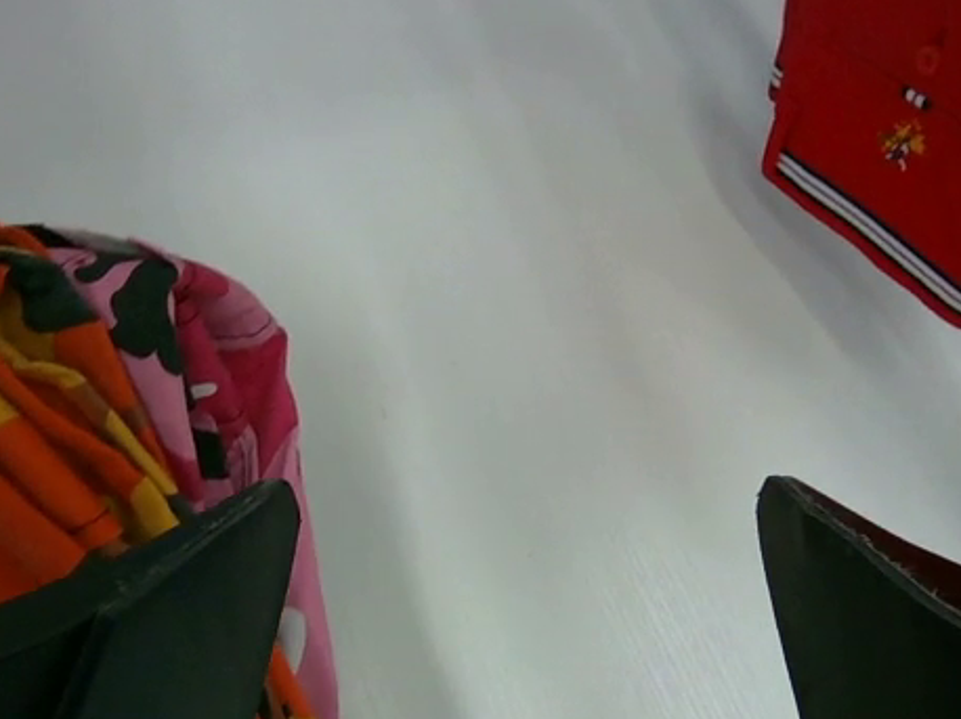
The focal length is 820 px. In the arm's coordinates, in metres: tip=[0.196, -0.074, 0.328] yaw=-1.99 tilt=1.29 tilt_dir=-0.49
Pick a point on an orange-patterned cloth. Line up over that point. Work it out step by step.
Orange-patterned cloth: at (1, 455)
Where the gripper would land: (404, 664)
Error right in the picture ≈ -0.130 m
Error up in the picture ≈ 0.034 m
Picture right, in the arm's axes = (cos(yaw), sin(yaw)) = (cos(-1.99), sin(-1.99)) = (-0.407, -0.913)
Picture up, in the arm's axes = (-sin(yaw), cos(yaw)) = (0.913, -0.407)
Move = error right * picture right + error up * picture up = -0.130 * (-0.407, -0.913) + 0.034 * (0.913, -0.407) = (0.084, 0.105) m
New position = tip + move = (0.196, -0.074) + (0.084, 0.105) = (0.280, 0.031) m
Distance to move = sqrt(0.084^2 + 0.105^2) = 0.134 m
Lined up before moving (within 0.02 m)? 0.134 >= 0.02, so no
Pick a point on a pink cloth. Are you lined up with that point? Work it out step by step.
Pink cloth: at (198, 340)
Where the gripper would land: (404, 664)
Error right in the picture ≈ -0.089 m
Error up in the picture ≈ 0.089 m
Picture right, in the arm's axes = (cos(yaw), sin(yaw)) = (cos(-1.99), sin(-1.99)) = (-0.407, -0.913)
Picture up, in the arm's axes = (-sin(yaw), cos(yaw)) = (0.913, -0.407)
Move = error right * picture right + error up * picture up = -0.089 * (-0.407, -0.913) + 0.089 * (0.913, -0.407) = (0.117, 0.045) m
New position = tip + move = (0.196, -0.074) + (0.117, 0.045) = (0.313, -0.029) m
Distance to move = sqrt(0.117^2 + 0.045^2) = 0.125 m
Lined up (within 0.02 m)? 0.125 >= 0.02, so no
